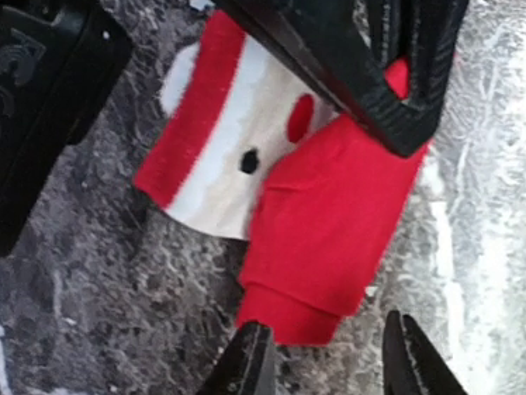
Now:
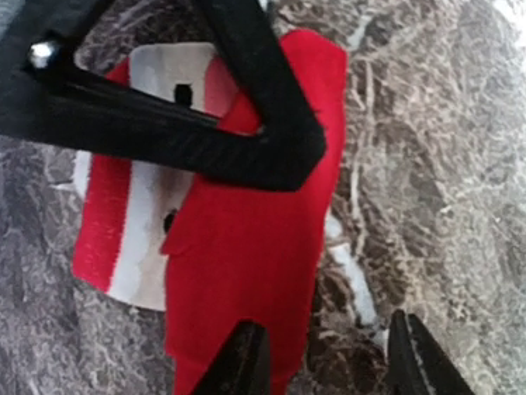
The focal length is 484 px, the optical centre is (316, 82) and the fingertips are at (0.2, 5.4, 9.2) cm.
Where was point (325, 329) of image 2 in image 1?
[405, 272]
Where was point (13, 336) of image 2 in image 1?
[52, 220]
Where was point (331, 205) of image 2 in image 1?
[440, 167]
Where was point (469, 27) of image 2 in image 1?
out of view
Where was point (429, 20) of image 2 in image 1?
out of view
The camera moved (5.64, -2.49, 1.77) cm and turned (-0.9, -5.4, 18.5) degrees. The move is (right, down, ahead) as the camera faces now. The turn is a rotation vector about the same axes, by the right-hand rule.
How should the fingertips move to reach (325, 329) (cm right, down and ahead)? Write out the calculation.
Match in image 1: (405, 272)
Lens distortion: large, but it mostly cancels out here
Corrected for the turn = (405, 272) rotated by (0.9, 5.4, -18.5) degrees = (508, 222)
Disparity in x = 508 - 325 = 183 px
Pixels from centre = 508 - 316 = 192 px
Depth = (focal length * move right - pixels from centre * move ahead) / disparity = (484 * 5.64 - 192 * 1.77) / 183 = (2729.76 - 339.84) / 183 = 2389.92 / 183 = 13.1 cm
Right of the camera ≈ 0.3 cm
Down from the camera ≈ 7.3 cm
From the fingertips = (right, down, depth) - fingertips = (0.3, 7.3, 13.1) - (0.2, 5.4, 9.2) = (0.1, 1.9, 3.9) cm
Would closing now pinch that exact spot? no
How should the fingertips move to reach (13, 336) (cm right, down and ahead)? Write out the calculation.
Match in image 1: (52, 220)
Lens distortion: too large to triangulate
Depth ≈ 14.3 cm
Right of the camera ≈ -11.7 cm
Down from the camera ≈ 9.8 cm
From the fingertips = (right, down, depth) - fingertips = (-11.7, 9.8, 14.3) - (0.2, 5.4, 9.2) = (-11.9, 4.4, 5.1) cm
Would closing now pinch that exact spot? no
